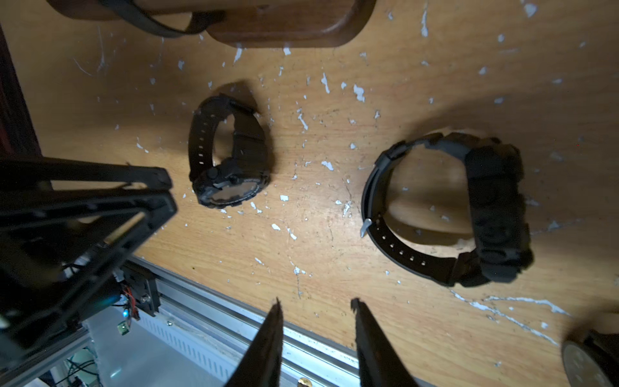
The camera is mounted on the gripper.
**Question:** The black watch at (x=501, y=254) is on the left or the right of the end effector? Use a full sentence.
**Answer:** To reach the black watch at (x=501, y=254), the hand has to go right.

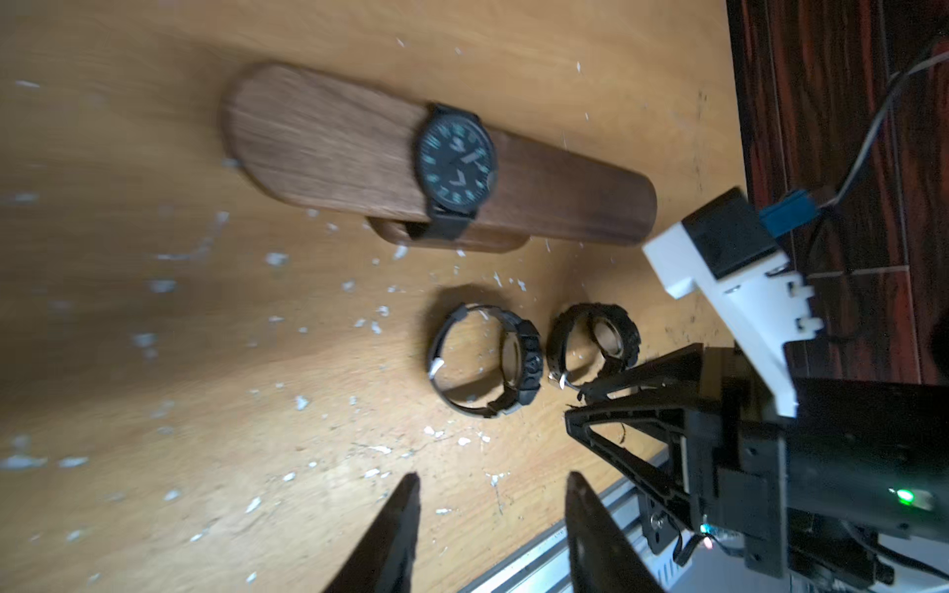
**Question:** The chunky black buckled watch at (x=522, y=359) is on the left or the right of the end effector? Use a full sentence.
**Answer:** To reach the chunky black buckled watch at (x=522, y=359), the hand has to go right.

